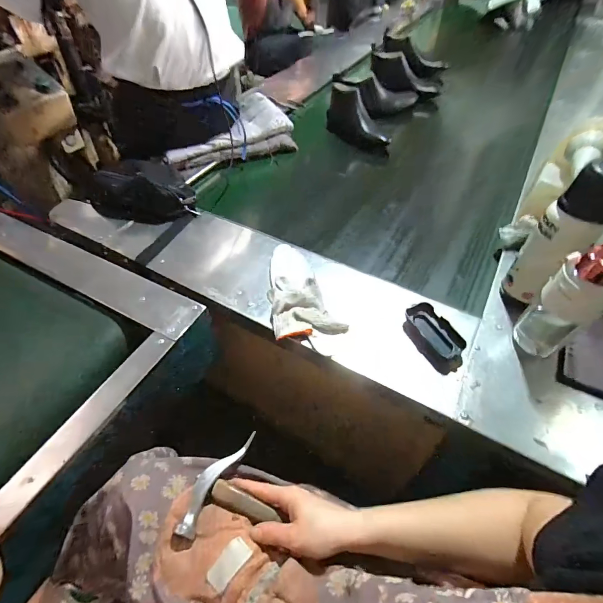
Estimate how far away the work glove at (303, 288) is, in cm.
66.4
